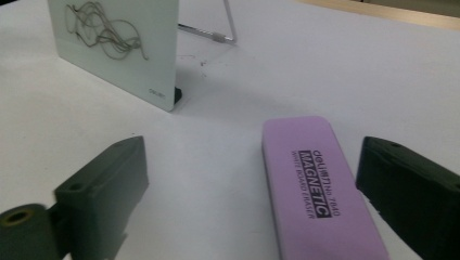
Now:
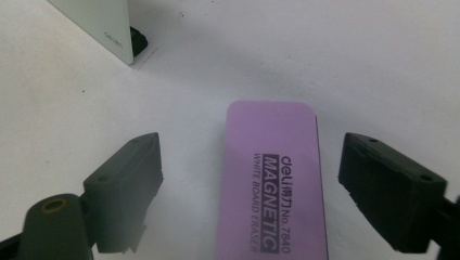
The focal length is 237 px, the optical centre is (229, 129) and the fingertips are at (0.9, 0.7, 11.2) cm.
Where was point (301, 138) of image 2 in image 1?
[323, 137]
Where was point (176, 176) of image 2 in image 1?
[224, 187]
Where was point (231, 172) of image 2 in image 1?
[277, 166]
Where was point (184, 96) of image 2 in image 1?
[219, 129]
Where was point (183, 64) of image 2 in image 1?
[213, 107]
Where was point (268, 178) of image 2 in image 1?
[307, 166]
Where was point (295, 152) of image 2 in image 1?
[322, 147]
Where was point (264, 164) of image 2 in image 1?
[301, 157]
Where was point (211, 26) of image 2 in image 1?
[229, 80]
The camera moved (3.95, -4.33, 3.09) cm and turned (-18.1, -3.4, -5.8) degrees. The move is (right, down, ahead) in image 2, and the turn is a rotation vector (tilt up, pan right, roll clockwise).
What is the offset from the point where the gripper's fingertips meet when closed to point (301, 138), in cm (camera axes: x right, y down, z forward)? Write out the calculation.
Match in image 1: (323, 137)
Lens distortion: small
Without the rotation = (323, 137) rotated by (18.1, 3.4, 5.8) degrees = (346, 71)
Parallax in y = 71 - 138 = -67 px
Pixels from centre = 71 - 129 = -58 px
Depth = (focal length * move down - pixels from centre * move ahead) / parallax = (237 * (-4.33) - (-58) * 3.09) / (-67) = (-1026.21 - (-179.22)) / (-67) = -846.99 / (-67) = 12.6 cm
Right of the camera = (x - centre x) * depth / focal length = (301 - 229) * 12.6 / 237 = 3.8 cm
Down from the camera = (y - centre y) * depth / focal length = (138 - 129) * 12.6 / 237 = 0.5 cm
From the fingertips = (right, down, depth) - fingertips = (3.8, 0.5, 12.6) - (0.9, 0.7, 11.2) = (2.9, -0.2, 1.4) cm
Would closing now pinch that exact spot? maybe
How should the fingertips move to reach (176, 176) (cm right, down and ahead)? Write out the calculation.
Match in image 1: (224, 187)
Lens distortion: small
Without the rotation = (224, 187) rotated by (18.1, 3.4, 5.8) degrees = (236, 111)
Parallax in y = 111 - 176 = -65 px
Pixels from centre = 111 - 129 = -18 px
Depth = (focal length * move down - pixels from centre * move ahead) / parallax = (237 * (-4.33) - (-18) * 3.09) / (-65) = (-1026.21 - (-55.62)) / (-65) = -970.59 / (-65) = 14.9 cm
Right of the camera = (x - centre x) * depth / focal length = (176 - 229) * 14.9 / 237 = -3.3 cm
Down from the camera = (y - centre y) * depth / focal length = (176 - 129) * 14.9 / 237 = 3.0 cm
From the fingertips = (right, down, depth) - fingertips = (-3.3, 3.0, 14.9) - (0.9, 0.7, 11.2) = (-4.2, 2.3, 3.7) cm
Would closing now pinch that exact spot? no
